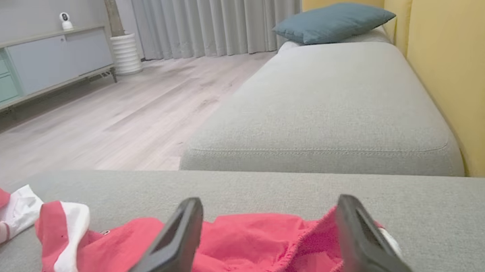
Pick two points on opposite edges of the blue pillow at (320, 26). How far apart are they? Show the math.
True size ~ 51.4 cm
Edge pixels: (283, 36), (385, 10)
Size in pixels = sqrt((385 - 283)**2 + (36 - 10)**2) = 105 px
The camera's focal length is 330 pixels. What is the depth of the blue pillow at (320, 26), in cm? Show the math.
Distance from the camera = focal length * true size / size in pixels = 330 * 51.4 / 105 = 161.5 cm
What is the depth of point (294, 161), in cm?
62.4
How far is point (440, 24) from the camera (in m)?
0.857
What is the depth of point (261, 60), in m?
3.290
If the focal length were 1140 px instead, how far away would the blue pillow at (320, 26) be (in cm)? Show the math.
Distance from the camera = focal length * true size / size in pixels = 1140 * 51.4 / 105 = 558.1 cm
